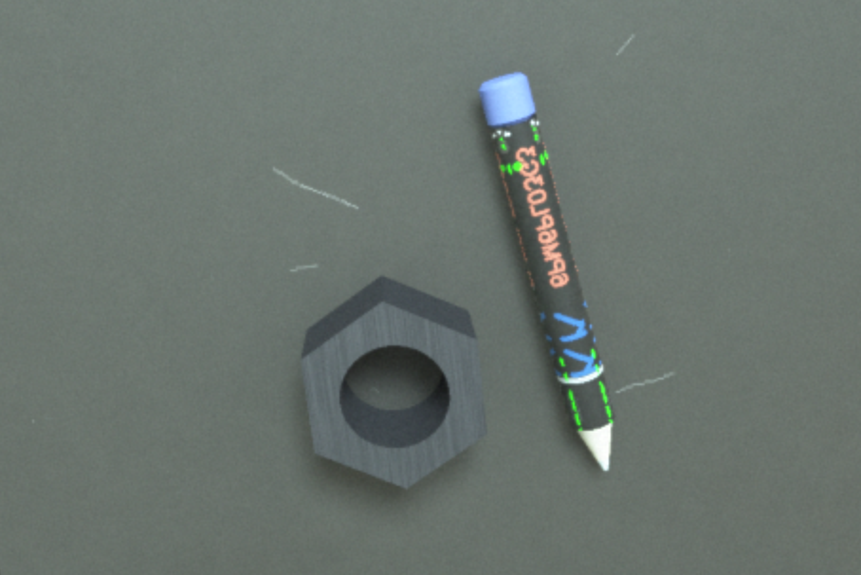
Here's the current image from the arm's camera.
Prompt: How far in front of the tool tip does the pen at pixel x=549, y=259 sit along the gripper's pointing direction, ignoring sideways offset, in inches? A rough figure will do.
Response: 5in

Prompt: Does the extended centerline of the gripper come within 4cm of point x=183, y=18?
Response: No

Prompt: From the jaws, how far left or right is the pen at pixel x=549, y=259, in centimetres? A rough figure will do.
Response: Right 3cm

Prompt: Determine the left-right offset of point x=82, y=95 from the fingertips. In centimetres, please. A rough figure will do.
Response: Left 7cm

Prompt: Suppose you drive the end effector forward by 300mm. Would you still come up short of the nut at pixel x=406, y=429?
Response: No

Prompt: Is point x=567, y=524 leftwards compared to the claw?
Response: No

